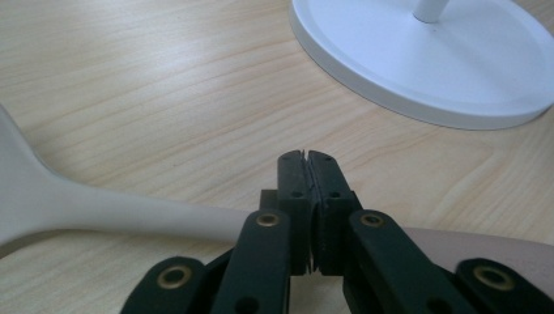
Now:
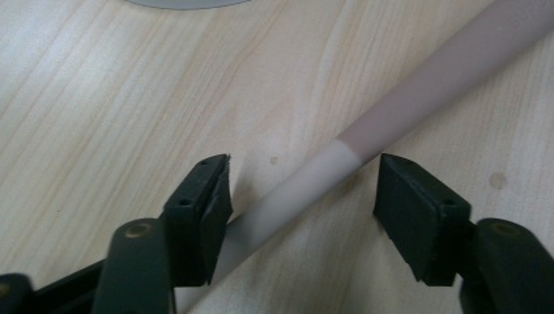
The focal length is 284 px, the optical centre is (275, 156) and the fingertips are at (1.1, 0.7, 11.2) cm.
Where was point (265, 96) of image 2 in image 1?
[390, 191]
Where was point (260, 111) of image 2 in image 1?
[380, 200]
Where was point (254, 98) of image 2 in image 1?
[379, 187]
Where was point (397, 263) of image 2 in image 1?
out of view
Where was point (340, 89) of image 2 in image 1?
[455, 226]
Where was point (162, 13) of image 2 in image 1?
[335, 84]
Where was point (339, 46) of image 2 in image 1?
[466, 192]
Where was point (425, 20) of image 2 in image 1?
[548, 220]
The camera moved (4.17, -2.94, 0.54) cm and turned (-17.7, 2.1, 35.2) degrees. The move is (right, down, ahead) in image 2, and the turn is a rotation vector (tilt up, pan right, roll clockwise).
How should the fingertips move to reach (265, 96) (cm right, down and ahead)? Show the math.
Same point in image 1: (390, 191)
Lens distortion: small
Corrected for the turn = (390, 191) rotated by (17.7, -2.1, -35.2) degrees = (356, 35)
Shift in x = 356 − 265 = 91 px
Pixels from centre = 356 − 275 = 81 px
Depth = (focal length × move right − pixels from centre × move ahead) ÷ shift = (284 × 4.17 − 81 × 0.54) ÷ 91 = (1184.28 − 43.74) ÷ 91 = 1140.54 ÷ 91 = 12.5 cm
Right of the camera = (x − centre x) × depth ÷ focal length = (265 − 275) × 12.5 ÷ 284 = -0.4 cm
Down from the camera = (y − centre y) × depth ÷ focal length = (96 − 156) × 12.5 ÷ 284 = -2.6 cm
Offset = (right, down, depth) − fingertips = (-0.4, -2.6, 12.5) − (1.1, 0.7, 11.2) = (-1.5, -3.3, 1.3) cm
Would the fingertips close on that exact spot? no
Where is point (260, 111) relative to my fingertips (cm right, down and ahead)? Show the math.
Same point in image 1: (380, 200)
Lens distortion: small
Corrected for the turn = (380, 200) rotated by (17.7, -2.1, -35.2) degrees = (352, 50)
Shift in x = 352 − 260 = 92 px
Pixels from centre = 352 − 275 = 77 px
Depth = (focal length × move right − pixels from centre × move ahead) ÷ shift = (284 × 4.17 − 77 × 0.54) ÷ 92 = (1184.28 − 41.58) ÷ 92 = 1142.7 ÷ 92 = 12.4 cm
Right of the camera = (x − centre x) × depth ÷ focal length = (260 − 275) × 12.4 ÷ 284 = -0.7 cm
Down from the camera = (y − centre y) × depth ÷ focal length = (111 − 156) × 12.4 ÷ 284 = -2.0 cm
Offset = (right, down, depth) − fingertips = (-0.7, -2.0, 12.4) − (1.1, 0.7, 11.2) = (-1.8, -2.7, 1.2) cm
Would the fingertips close on that exact spot? no
